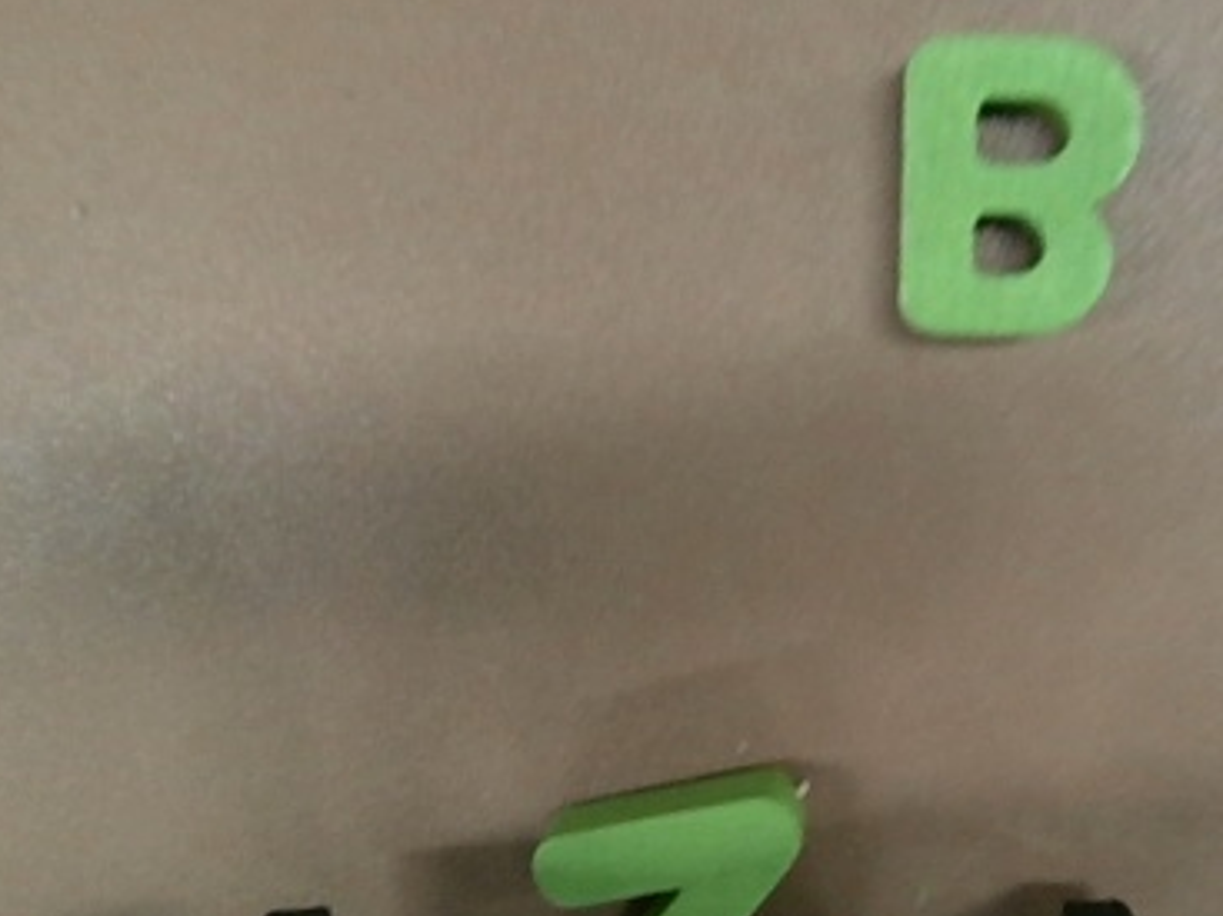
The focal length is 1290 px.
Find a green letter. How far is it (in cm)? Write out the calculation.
Location: (1061, 78)
Endpoints: (1021, 38), (1021, 334)
Size in the image = 334 - 38 = 296 px
Real size ≈ 3.1 cm
Depth = focal length * real size / size in the image = 1290 * 3.1 / 296 = 13.5 cm
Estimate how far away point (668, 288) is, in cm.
14.8
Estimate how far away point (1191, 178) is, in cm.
14.1
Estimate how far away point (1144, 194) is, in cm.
14.2
